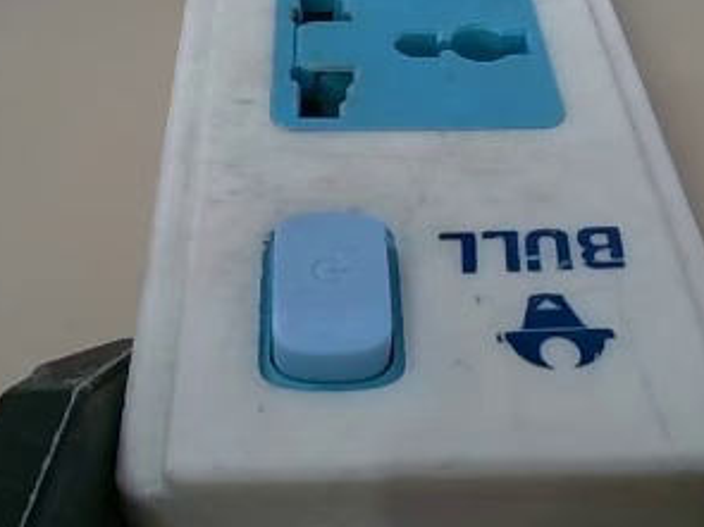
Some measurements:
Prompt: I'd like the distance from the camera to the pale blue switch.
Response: roughly 80 mm

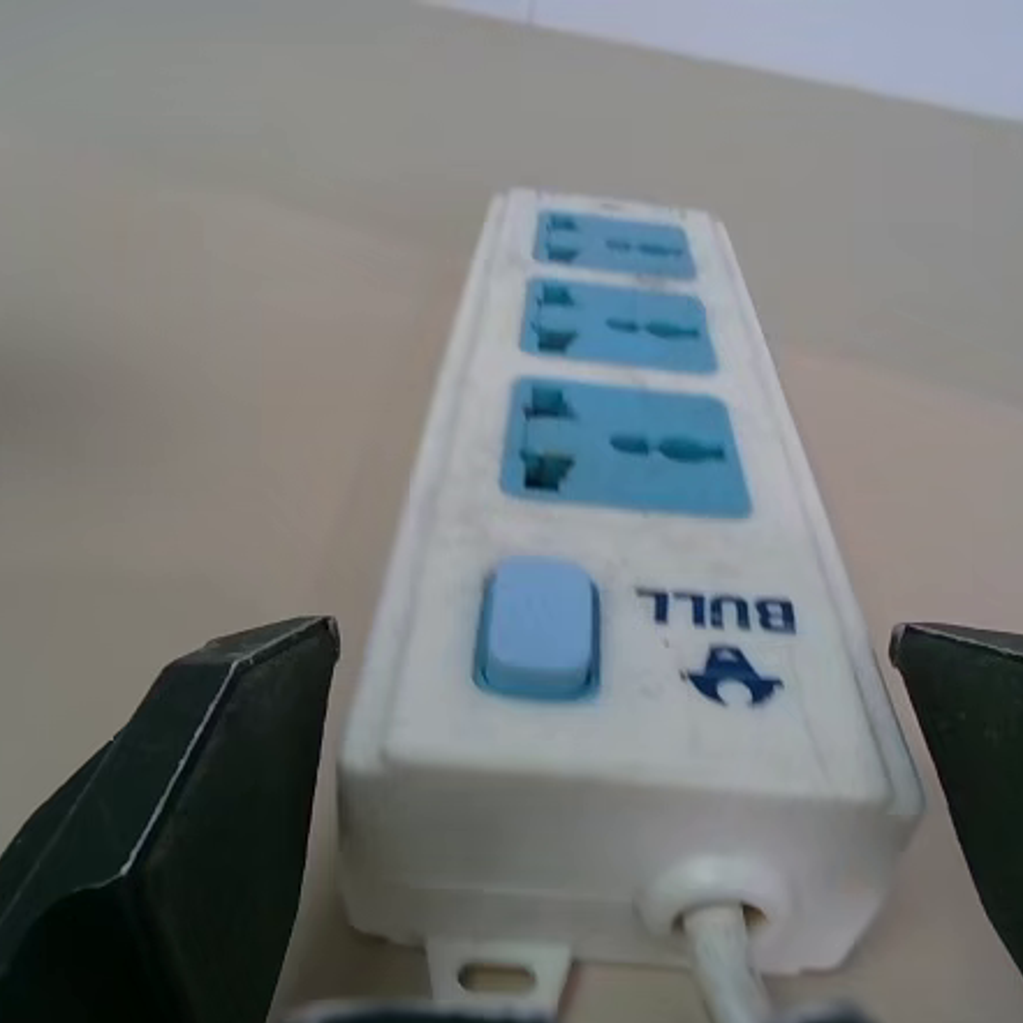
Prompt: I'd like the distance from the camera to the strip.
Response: roughly 102 mm

